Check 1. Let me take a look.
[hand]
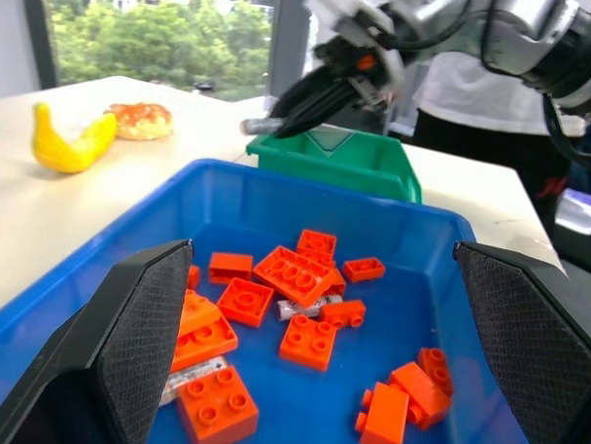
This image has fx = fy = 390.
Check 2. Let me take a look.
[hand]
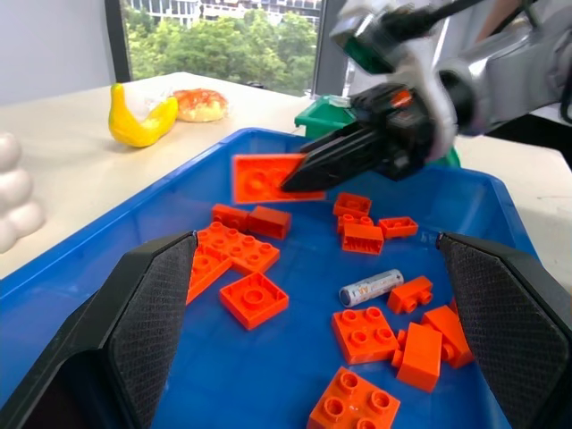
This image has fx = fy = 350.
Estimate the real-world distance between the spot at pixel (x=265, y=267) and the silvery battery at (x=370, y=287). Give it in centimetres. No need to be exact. 7 cm
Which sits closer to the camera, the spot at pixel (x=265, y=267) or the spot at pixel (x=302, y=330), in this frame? the spot at pixel (x=302, y=330)
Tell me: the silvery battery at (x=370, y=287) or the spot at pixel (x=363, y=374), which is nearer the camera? the spot at pixel (x=363, y=374)
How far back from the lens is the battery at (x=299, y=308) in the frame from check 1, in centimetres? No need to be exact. 25 cm
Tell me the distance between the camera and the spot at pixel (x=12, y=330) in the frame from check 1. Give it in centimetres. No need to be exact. 16 cm
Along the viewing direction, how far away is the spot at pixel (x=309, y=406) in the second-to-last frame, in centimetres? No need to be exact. 21 cm
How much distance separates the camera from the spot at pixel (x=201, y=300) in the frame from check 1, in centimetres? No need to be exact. 23 cm
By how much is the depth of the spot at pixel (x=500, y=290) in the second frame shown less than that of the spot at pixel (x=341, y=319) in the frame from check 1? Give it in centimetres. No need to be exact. 18 cm
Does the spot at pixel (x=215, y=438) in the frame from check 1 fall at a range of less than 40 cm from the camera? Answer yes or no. yes
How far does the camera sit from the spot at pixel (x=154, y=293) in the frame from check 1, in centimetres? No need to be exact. 8 cm
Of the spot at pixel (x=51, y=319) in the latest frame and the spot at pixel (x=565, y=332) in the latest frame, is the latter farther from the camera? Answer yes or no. no
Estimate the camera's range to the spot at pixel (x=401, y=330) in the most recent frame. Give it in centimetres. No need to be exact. 20 cm
